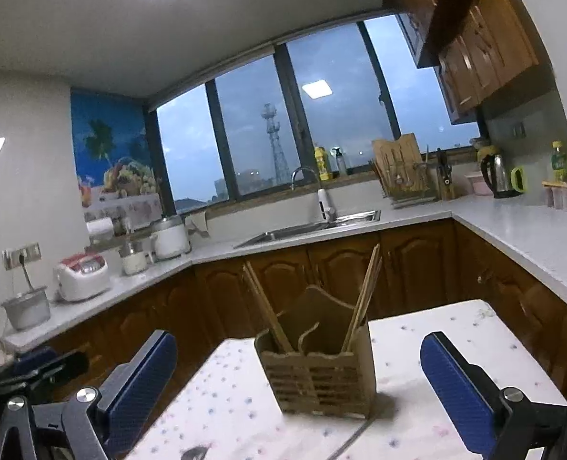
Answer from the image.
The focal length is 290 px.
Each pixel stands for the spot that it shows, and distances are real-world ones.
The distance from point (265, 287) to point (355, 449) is 1.3 m.
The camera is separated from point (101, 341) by 1.0 m.
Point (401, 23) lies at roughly 1.5 m from the camera.
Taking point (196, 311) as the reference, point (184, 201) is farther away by 0.9 m.
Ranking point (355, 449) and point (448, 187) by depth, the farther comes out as point (448, 187).
